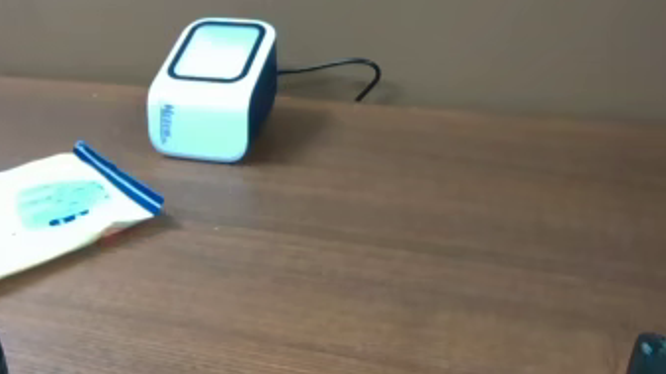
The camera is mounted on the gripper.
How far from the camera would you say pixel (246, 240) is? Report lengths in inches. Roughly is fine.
17 inches or so.
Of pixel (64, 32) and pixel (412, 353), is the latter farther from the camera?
no
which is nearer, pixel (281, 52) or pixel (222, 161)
It looks like pixel (222, 161) is nearer.
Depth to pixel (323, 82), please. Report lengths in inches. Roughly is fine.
Roughly 25 inches from the viewpoint.
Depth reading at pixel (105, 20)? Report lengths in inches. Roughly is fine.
Roughly 26 inches from the viewpoint.
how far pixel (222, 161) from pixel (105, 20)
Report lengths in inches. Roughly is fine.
10 inches or so.
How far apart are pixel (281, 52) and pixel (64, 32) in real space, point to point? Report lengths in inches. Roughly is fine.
About 10 inches.
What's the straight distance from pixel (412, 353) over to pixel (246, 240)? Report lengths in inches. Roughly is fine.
Looks like 6 inches.
